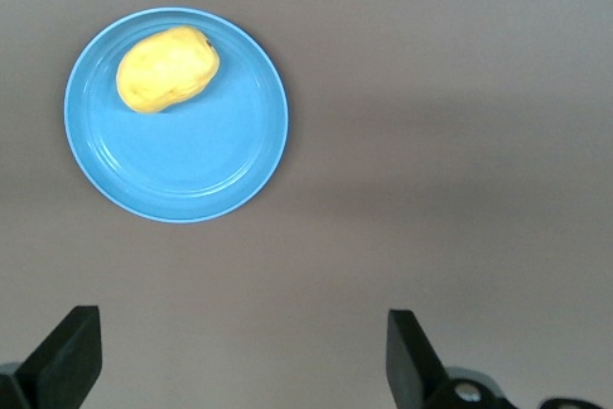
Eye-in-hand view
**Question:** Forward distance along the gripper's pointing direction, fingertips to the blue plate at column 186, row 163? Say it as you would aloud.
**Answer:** Thirty-one centimetres

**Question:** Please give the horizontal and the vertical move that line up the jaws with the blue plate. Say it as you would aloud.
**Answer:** Eight centimetres to the left, zero centimetres up

